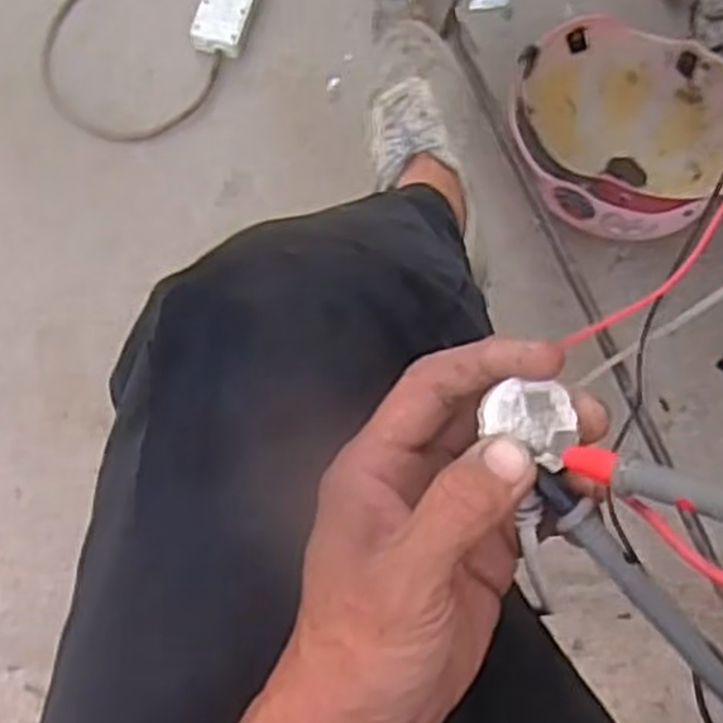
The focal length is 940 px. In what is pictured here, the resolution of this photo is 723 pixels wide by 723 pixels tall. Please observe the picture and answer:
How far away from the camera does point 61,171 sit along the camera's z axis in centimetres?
112.0

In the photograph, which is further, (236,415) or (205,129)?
(205,129)

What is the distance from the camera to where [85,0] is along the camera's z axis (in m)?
1.21

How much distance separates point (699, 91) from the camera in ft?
3.46

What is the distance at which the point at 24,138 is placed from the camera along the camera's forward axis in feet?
3.73

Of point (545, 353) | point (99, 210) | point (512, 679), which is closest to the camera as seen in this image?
point (545, 353)

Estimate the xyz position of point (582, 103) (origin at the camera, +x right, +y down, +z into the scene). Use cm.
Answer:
(26.0, -30.5, 110.8)

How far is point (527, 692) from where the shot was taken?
42.4 cm

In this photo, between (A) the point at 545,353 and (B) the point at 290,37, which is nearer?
(A) the point at 545,353

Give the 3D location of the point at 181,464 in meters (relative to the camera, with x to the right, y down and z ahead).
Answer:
(-0.070, 0.040, 0.367)

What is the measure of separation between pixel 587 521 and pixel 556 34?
0.87 meters

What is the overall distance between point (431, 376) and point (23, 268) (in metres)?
0.86

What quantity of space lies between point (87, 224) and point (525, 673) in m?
0.84

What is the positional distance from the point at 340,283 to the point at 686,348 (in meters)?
0.78

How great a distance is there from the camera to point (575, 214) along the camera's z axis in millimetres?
993

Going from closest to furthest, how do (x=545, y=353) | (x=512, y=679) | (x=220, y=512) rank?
(x=545, y=353), (x=220, y=512), (x=512, y=679)

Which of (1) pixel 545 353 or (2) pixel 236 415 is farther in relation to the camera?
(2) pixel 236 415

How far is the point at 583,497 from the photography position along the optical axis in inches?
12.71

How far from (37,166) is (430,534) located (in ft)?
3.15

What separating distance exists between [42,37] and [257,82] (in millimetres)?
284

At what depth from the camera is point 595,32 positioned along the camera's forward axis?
106.6 cm

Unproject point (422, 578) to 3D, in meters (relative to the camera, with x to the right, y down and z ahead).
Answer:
(0.019, 0.069, 0.302)

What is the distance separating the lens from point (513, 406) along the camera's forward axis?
1.075ft
